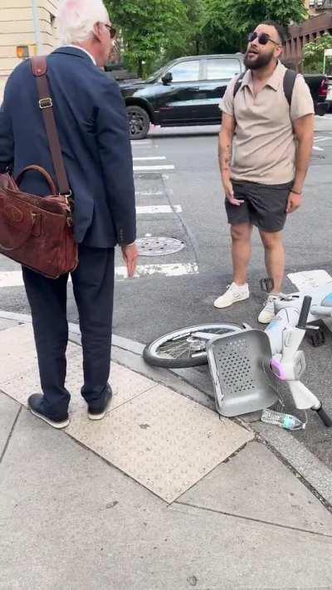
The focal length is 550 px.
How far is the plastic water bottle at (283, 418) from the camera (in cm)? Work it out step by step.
Edge pixels: (261, 414), (305, 427)
True span ≈ 23.8 cm
Apparent span = √((305 − 261)² + (427 − 414)²) = 46 px
Distance = focal length × true span ÷ apparent span = 550 × 23.8 ÷ 46 = 284.6 cm
